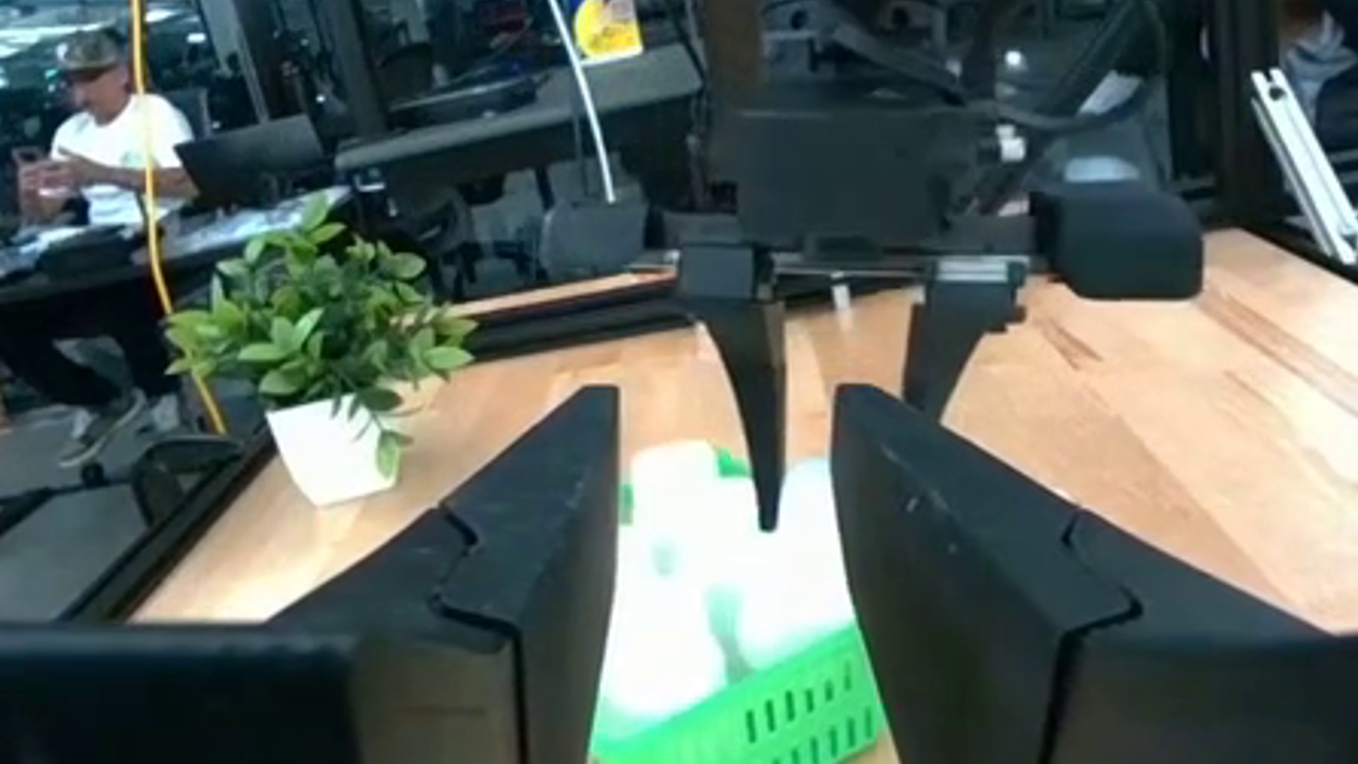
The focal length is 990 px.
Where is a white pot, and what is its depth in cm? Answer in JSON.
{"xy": [339, 455], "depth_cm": 58.9}
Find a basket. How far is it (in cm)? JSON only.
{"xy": [777, 728], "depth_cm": 30.0}
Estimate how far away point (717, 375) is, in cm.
67.6
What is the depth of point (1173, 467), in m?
0.45
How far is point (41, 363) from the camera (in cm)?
338.3
